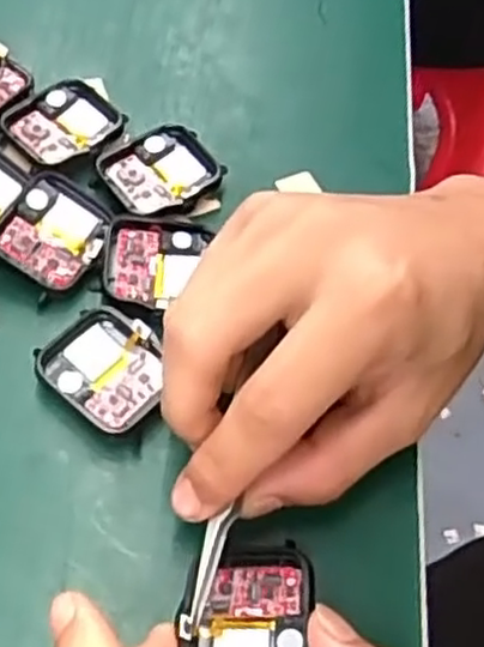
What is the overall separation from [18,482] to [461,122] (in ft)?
2.84

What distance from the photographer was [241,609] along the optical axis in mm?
236

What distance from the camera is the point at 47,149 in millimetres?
325

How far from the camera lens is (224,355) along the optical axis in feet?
0.75

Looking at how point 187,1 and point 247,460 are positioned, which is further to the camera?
point 187,1

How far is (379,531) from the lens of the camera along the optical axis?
271 millimetres

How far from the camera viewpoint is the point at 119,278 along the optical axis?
11.62 inches

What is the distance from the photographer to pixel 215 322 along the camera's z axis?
22.8 cm

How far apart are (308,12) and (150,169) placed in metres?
0.13

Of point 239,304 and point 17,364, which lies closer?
point 239,304

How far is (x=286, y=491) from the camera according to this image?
0.811ft

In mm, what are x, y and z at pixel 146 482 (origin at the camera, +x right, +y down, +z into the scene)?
(-31, 52, 268)

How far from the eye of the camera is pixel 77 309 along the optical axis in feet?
0.95

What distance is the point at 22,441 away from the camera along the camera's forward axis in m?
0.27

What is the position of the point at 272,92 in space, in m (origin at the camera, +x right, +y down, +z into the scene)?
(0.013, -0.101, 0.366)

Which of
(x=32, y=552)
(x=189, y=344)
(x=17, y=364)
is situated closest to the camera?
(x=189, y=344)

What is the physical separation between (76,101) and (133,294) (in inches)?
3.85

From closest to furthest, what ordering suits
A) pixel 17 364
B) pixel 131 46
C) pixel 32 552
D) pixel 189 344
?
pixel 189 344
pixel 32 552
pixel 17 364
pixel 131 46

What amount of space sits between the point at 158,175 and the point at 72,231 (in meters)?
0.04

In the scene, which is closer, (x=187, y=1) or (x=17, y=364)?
(x=17, y=364)

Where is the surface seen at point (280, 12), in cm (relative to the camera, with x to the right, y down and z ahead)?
(1.8, -14.5, 39.3)

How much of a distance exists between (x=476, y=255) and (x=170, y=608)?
14.4cm

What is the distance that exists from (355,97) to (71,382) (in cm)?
18.5
